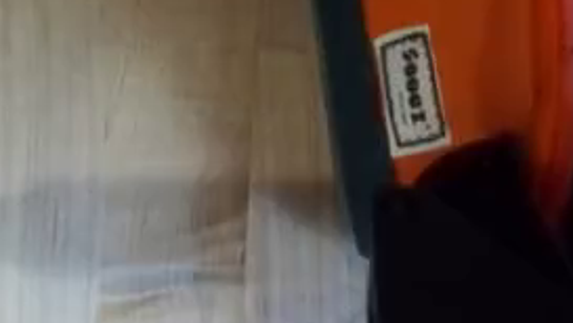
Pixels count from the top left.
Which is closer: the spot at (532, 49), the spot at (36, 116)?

the spot at (532, 49)

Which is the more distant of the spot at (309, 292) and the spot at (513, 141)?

the spot at (309, 292)

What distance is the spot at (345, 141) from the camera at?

about 26.3 cm

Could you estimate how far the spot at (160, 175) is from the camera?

about 26.3 cm

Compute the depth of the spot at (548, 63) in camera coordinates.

about 17.3 cm

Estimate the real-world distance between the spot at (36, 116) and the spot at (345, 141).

about 10.3 cm

